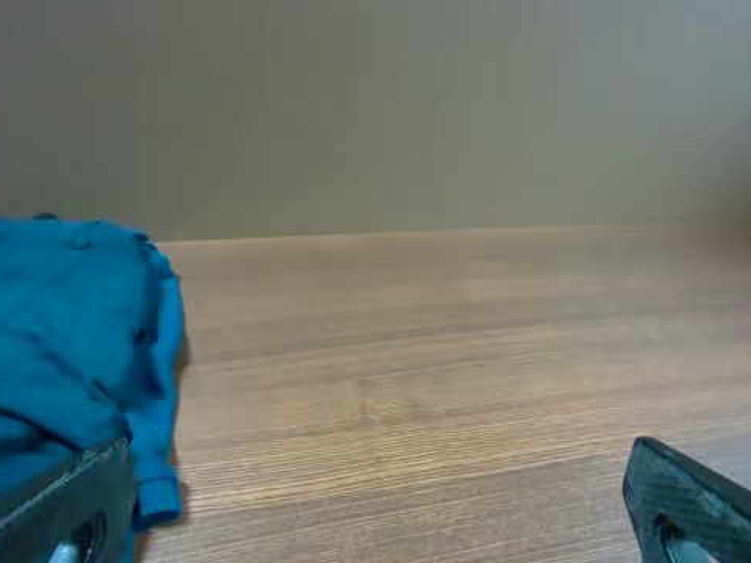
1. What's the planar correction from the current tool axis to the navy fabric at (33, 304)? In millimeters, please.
The gripper should go 254 mm to the left and 102 mm down.
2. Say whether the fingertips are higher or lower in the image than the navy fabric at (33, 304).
In the image, the fingertips appear lower than the navy fabric at (33, 304).
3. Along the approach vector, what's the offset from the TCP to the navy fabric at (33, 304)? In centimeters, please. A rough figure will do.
Estimated 25 cm.
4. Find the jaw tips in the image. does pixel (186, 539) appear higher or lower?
Pixel (186, 539) is lower in the image.
